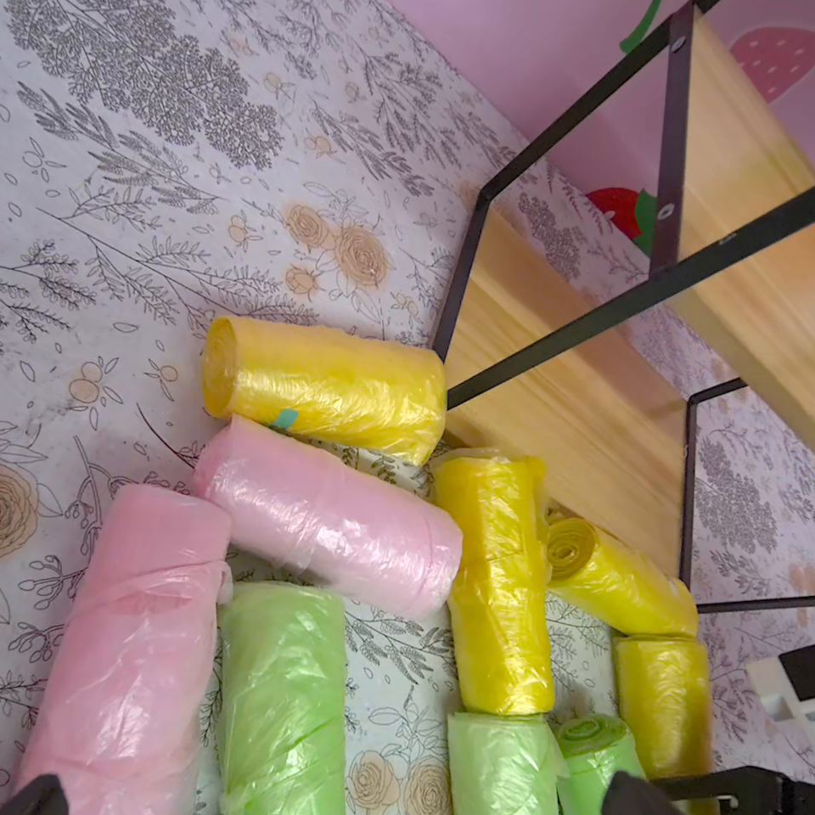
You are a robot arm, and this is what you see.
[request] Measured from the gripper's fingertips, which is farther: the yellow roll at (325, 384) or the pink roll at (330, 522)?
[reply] the yellow roll
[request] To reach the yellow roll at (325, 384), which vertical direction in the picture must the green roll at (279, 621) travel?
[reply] up
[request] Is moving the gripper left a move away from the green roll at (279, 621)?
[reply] no
